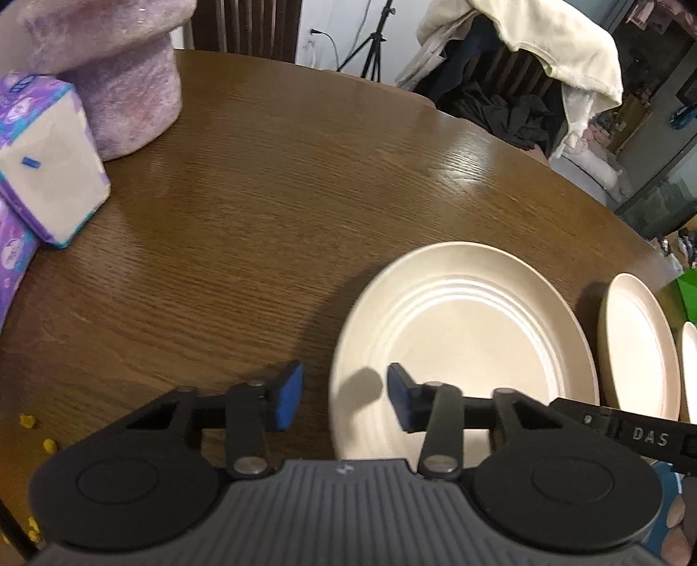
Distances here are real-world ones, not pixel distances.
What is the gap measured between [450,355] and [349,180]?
5.74 inches

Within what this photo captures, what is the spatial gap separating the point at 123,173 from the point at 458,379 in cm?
27.6

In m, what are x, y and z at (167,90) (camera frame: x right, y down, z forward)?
(-0.142, -0.158, 0.193)

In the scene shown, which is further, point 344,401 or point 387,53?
point 387,53

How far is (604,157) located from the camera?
7.397 feet

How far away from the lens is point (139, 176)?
197 millimetres

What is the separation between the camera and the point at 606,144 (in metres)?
2.42

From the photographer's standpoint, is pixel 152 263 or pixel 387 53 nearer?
pixel 152 263

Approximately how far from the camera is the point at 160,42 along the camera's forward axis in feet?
0.49

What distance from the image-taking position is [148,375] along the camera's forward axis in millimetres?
147

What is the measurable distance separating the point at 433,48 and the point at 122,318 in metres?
1.04

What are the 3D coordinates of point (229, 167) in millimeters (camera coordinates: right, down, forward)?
(-86, -91, 218)

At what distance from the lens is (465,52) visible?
2.394ft

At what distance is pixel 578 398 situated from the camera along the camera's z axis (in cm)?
18.9

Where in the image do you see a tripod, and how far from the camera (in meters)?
(370, 44), 1.088 meters

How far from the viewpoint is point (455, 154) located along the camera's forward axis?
0.957 ft

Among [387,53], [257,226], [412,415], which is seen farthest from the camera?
[387,53]

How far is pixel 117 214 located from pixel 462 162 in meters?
0.30
